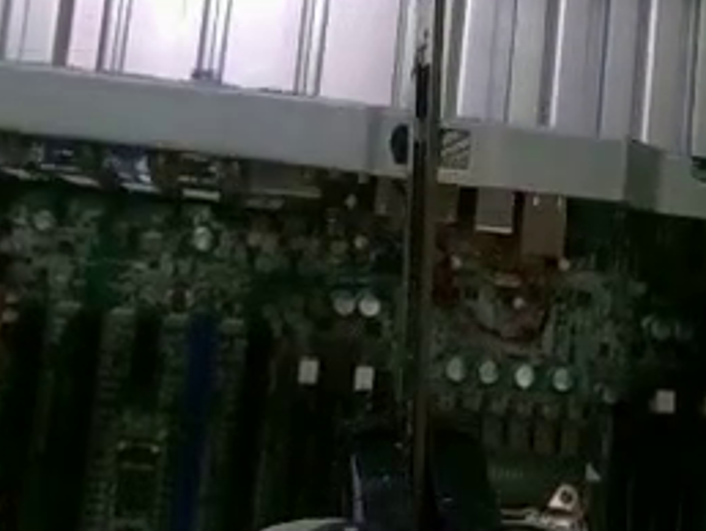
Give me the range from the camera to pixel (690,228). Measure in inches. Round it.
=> ~17 in
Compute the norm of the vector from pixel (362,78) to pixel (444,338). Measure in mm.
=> ~108 mm
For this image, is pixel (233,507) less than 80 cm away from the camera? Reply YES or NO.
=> YES
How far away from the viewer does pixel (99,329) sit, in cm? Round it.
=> ~40 cm
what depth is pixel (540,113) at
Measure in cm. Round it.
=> ~44 cm
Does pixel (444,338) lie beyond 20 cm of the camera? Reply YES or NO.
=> YES
